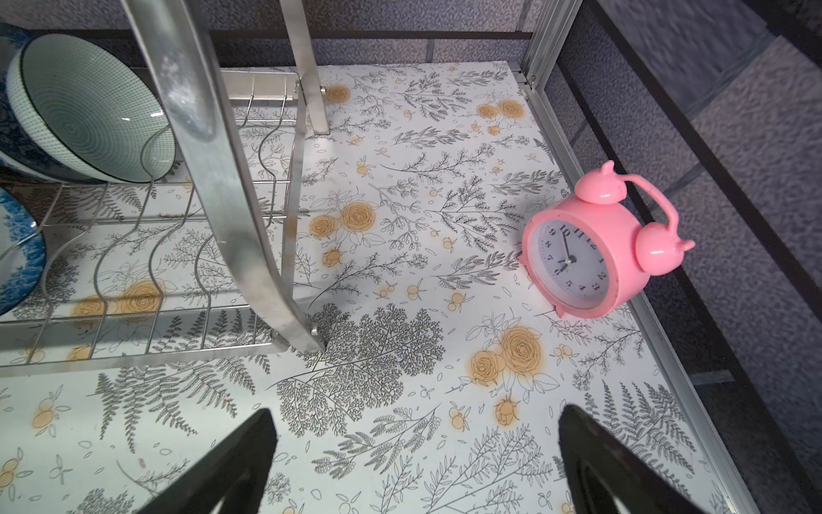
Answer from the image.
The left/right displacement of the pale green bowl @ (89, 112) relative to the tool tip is 307 mm left.
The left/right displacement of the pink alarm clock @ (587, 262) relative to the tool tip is 154 mm right.
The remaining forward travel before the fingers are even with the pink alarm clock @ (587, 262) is 171 mm.
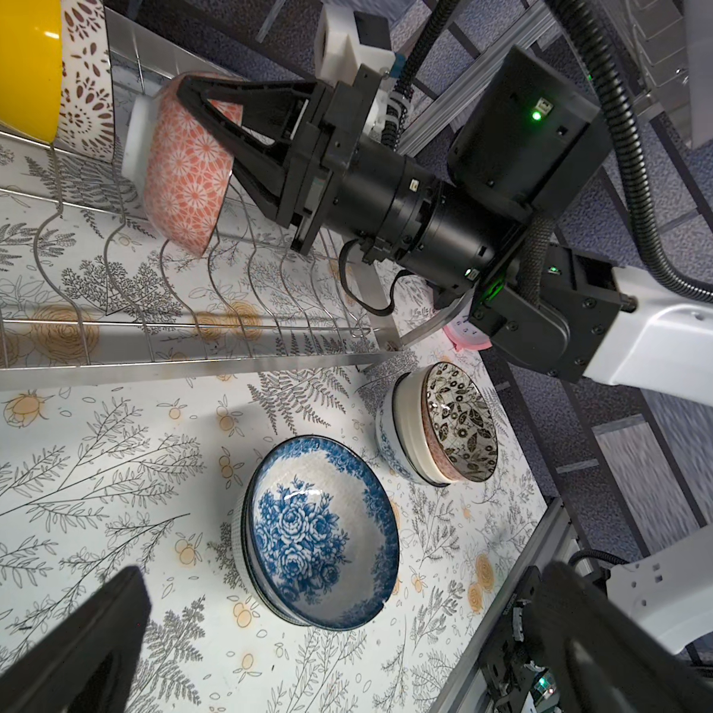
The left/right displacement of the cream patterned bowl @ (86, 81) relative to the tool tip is 145 mm left.
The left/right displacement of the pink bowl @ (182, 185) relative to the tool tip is 92 mm left.
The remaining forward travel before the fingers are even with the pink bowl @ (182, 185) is 191 mm.
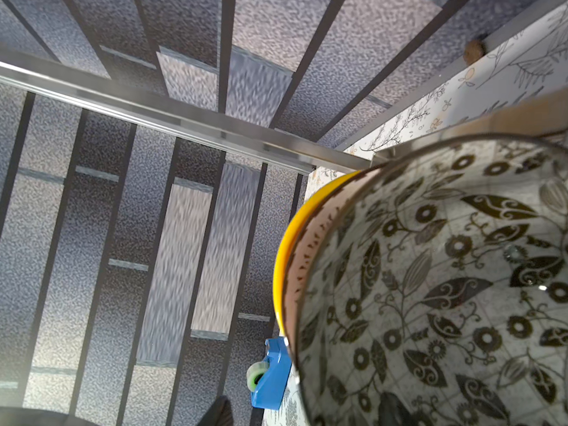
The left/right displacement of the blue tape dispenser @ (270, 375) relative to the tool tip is 59 mm left.
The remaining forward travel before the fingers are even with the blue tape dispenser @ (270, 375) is 297 mm.
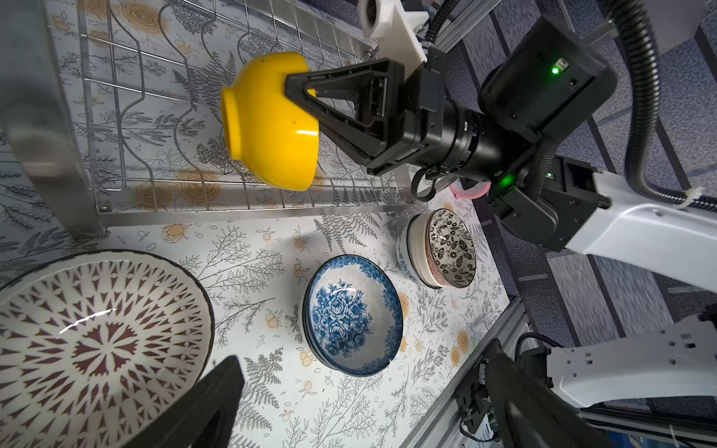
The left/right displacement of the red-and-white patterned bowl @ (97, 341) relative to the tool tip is 193 mm left.
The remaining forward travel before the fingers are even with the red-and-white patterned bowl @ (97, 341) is 65 mm.
